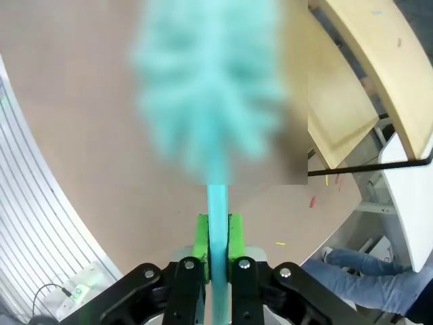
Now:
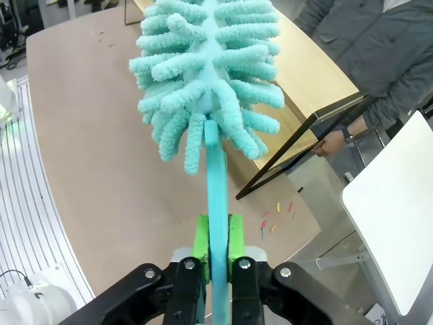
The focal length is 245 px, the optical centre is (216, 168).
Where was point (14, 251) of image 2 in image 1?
[39, 258]
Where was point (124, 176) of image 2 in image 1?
[155, 166]
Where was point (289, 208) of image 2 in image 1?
[336, 180]
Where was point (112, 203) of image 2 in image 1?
[148, 202]
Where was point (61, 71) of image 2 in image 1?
[41, 31]
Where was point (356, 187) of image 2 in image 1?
[394, 149]
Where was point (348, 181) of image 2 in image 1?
hidden
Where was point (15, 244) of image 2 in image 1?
[37, 250]
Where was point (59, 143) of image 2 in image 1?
[61, 134]
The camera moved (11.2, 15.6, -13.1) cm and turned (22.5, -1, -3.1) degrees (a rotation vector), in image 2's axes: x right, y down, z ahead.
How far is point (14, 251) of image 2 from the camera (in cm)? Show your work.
Match in image 1: (39, 258)
Lens distortion: too large to triangulate
Depth by eye ≈ 53.4 cm
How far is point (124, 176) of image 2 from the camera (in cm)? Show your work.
Match in image 1: (155, 166)
Lens distortion: too large to triangulate
Depth by eye ≈ 58.5 cm
